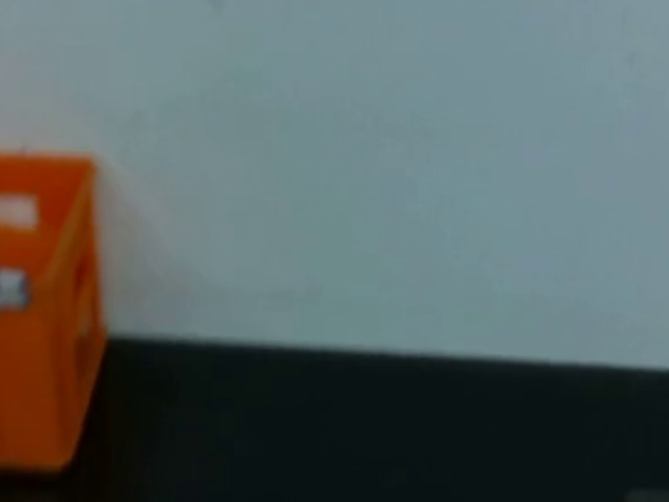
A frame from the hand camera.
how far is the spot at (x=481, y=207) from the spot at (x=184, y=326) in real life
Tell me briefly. ~20.5 cm
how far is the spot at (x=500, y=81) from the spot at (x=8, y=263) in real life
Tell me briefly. ~29.4 cm
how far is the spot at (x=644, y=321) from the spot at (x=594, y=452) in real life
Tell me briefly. ~11.2 cm
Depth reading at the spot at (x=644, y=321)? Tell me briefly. Looks like 71.6 cm.
